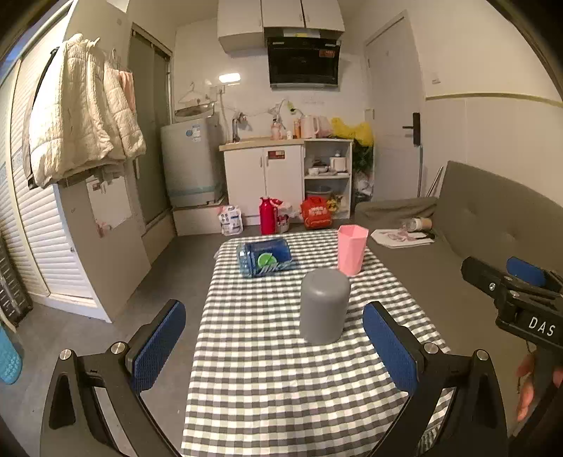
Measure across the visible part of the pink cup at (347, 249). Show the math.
Actual size ≈ 5.6 cm
Edge pixels: (337, 247), (364, 253)
Apparent size = √((364 − 337)² + (253 − 247)²) = 28 px
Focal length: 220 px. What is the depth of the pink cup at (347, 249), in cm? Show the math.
Distance = focal length × actual size / apparent size = 220 × 5.6 / 28 = 44.0 cm
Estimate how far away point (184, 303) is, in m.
1.112
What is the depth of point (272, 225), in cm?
171.8
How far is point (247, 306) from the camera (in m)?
0.382
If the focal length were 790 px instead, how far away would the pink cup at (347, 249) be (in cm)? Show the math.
Distance = focal length × actual size / apparent size = 790 × 5.6 / 28 = 158.0 cm
